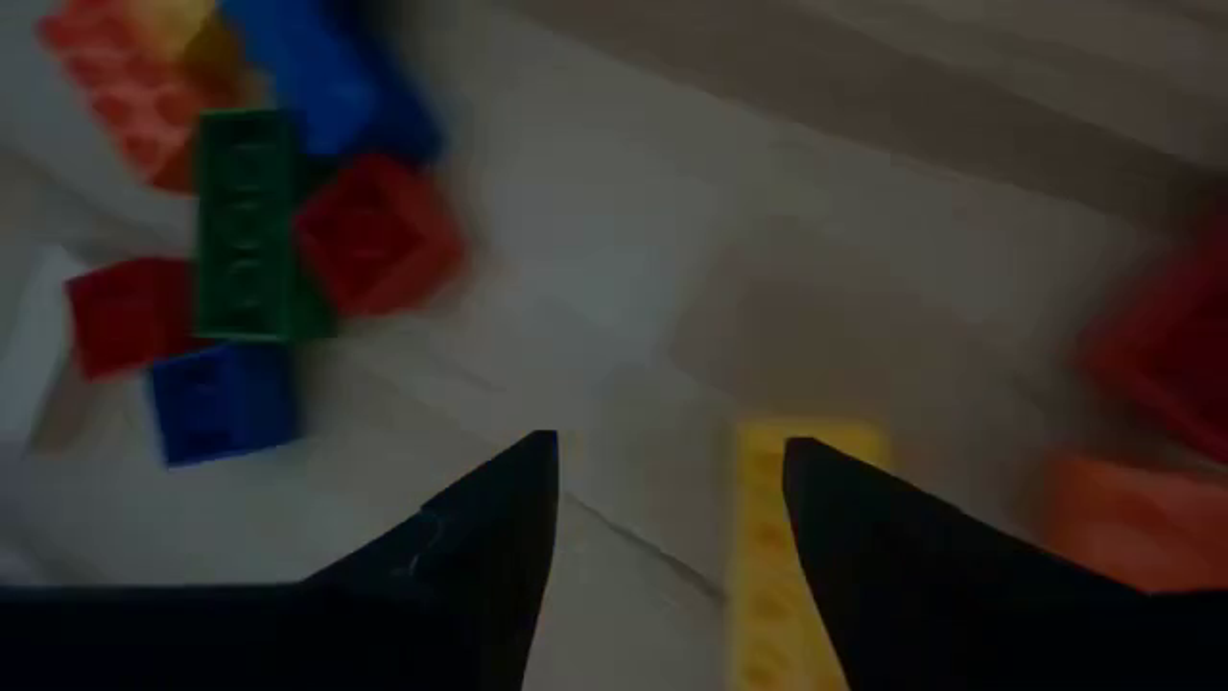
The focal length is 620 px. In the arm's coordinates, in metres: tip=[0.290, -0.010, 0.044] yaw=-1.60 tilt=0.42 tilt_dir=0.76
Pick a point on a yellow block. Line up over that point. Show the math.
Yellow block: pixel (781, 659)
Where the gripper would land: (724, 406)
Gap right in the image ≈ 0.018 m
Gap up in the image ≈ -0.054 m
Image right, in the arm's axes = (cos(yaw), sin(yaw)) = (cos(-1.60), sin(-1.60)) = (-0.029, -1.000)
Image up, in the arm's axes = (-sin(yaw), cos(yaw)) = (1.000, -0.029)
Move = gap right · image right + gap up · image up = 0.018 · (-0.029, -1.000) + (-0.054) · (1.000, -0.029) = (-0.055, -0.016) m
New position = tip + move = (0.290, -0.010) + (-0.055, -0.016) = (0.235, -0.026) m
Length of the move = √((-0.055)² + (-0.016)²) = 0.057 m
Lined up already (within 0.02 m)? 0.057 ≥ 0.02, so no
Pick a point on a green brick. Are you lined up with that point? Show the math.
Green brick: pixel (261, 304)
Where the gripper would land: (724, 406)
Gap right in the image ≈ -0.124 m
Gap up in the image ≈ 0.025 m
Image right, in the arm's axes = (cos(yaw), sin(yaw)) = (cos(-1.60), sin(-1.60)) = (-0.029, -1.000)
Image up, in the arm's axes = (-sin(yaw), cos(yaw)) = (1.000, -0.029)
Move = gap right · image right + gap up · image up = -0.124 · (-0.029, -1.000) + 0.025 · (1.000, -0.029) = (0.029, 0.123) m
New position = tip + move = (0.290, -0.010) + (0.029, 0.123) = (0.319, 0.113) m
Length of the move = √(0.029² + 0.123²) = 0.126 m
Lined up (within 0.02 m)? 0.126 ≥ 0.02, so no
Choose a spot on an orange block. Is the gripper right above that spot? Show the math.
Orange block: pixel (1136, 521)
Where the gripper would land: (724, 406)
Gap right in the image ≈ 0.083 m
Gap up in the image ≈ -0.016 m
Image right, in the arm's axes = (cos(yaw), sin(yaw)) = (cos(-1.60), sin(-1.60)) = (-0.029, -1.000)
Image up, in the arm's axes = (-sin(yaw), cos(yaw)) = (1.000, -0.029)
Move = gap right · image right + gap up · image up = 0.083 · (-0.029, -1.000) + (-0.016) · (1.000, -0.029) = (-0.018, -0.083) m
New position = tip + move = (0.290, -0.010) + (-0.018, -0.083) = (0.272, -0.093) m
Length of the move = √((-0.018)² + (-0.083)²) = 0.085 m
Lined up (within 0.02 m)? 0.085 ≥ 0.02, so no
